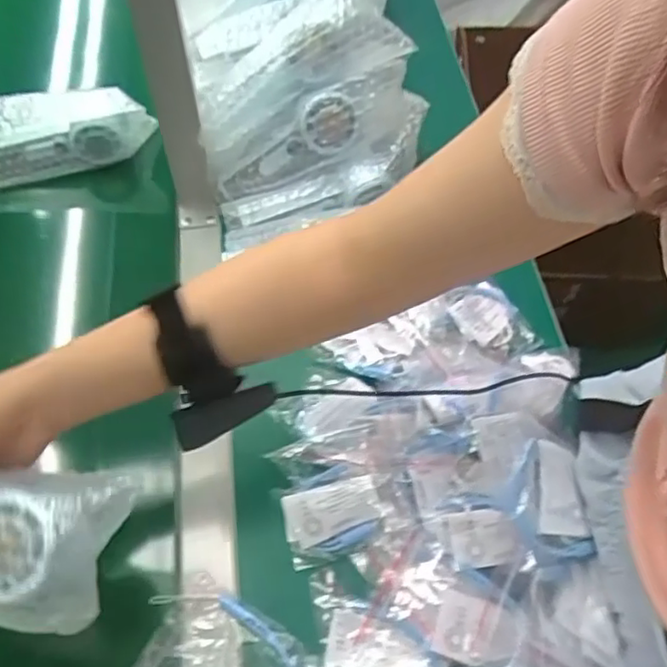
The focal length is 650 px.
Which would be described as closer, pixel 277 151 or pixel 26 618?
pixel 26 618

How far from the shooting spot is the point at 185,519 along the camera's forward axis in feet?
2.01

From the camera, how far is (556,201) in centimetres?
25.6

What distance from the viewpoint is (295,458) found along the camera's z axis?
0.51m

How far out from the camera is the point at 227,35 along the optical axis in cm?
60.2

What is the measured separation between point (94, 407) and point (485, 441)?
0.939 feet

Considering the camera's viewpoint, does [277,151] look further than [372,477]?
Yes

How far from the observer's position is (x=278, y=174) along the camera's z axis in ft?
2.04

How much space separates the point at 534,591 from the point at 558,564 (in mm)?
34

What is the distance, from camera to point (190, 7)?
0.68m

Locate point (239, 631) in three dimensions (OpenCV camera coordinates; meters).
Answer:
(-0.068, 0.210, 0.457)

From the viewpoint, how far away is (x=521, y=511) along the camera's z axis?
1.559 feet

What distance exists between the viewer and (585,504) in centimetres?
47.9

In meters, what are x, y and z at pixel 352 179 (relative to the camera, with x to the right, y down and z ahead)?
(0.016, -0.145, 0.612)

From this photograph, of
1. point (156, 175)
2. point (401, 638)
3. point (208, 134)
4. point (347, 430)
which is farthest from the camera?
point (156, 175)

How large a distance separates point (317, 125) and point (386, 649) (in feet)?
1.43

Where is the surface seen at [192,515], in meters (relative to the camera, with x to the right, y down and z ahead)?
(-0.137, 0.176, 0.618)

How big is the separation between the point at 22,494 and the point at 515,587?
0.33 m

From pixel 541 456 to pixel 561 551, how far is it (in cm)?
6.7

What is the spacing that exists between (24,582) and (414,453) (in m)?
0.28

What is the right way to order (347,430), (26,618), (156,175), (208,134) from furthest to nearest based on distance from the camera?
(156,175)
(208,134)
(347,430)
(26,618)

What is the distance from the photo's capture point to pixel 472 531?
0.47 meters

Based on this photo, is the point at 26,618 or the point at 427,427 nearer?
the point at 26,618
